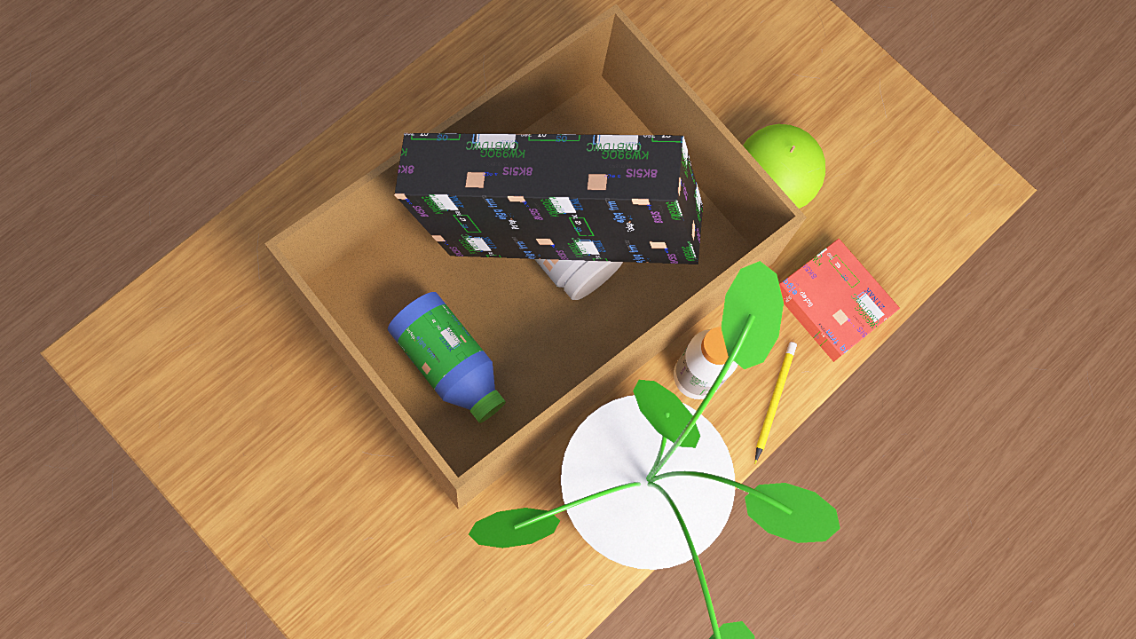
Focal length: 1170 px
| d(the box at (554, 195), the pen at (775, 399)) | 31.9 centimetres. |
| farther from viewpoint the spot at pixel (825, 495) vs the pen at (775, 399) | The spot at pixel (825, 495). |
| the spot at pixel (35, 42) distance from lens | 215.0 centimetres. |
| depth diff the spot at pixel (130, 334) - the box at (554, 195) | 15.9 centimetres. |
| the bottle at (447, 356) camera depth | 101.7 centimetres. |
